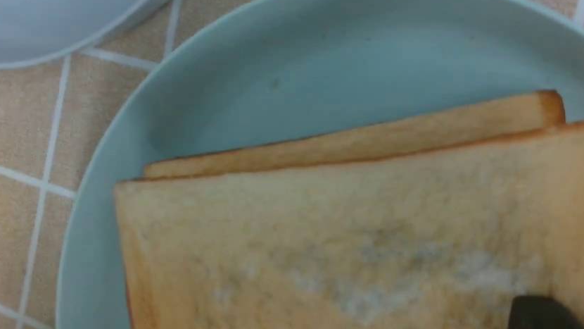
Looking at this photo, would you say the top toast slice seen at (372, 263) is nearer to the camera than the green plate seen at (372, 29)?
Yes
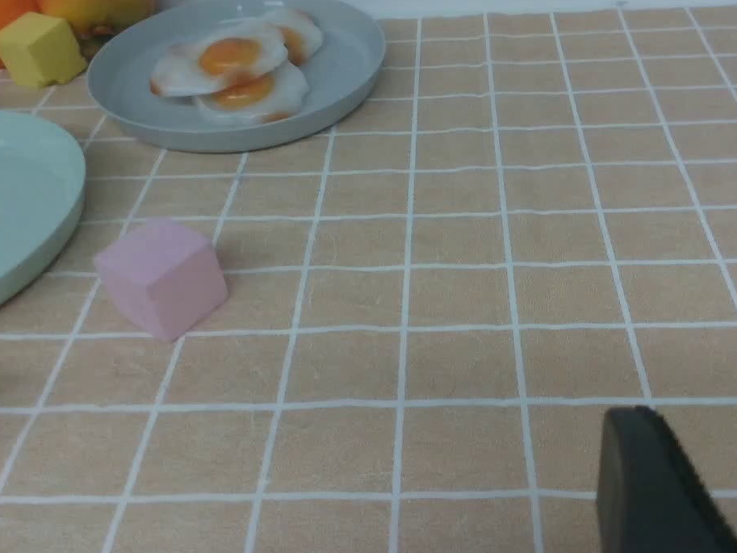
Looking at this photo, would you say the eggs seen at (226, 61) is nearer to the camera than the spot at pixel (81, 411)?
No
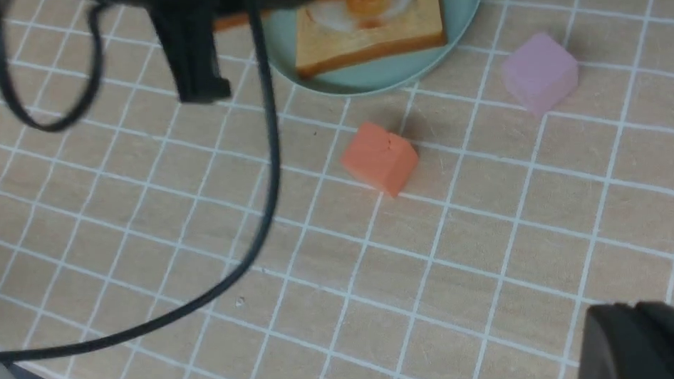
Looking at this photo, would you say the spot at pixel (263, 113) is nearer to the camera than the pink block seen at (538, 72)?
No
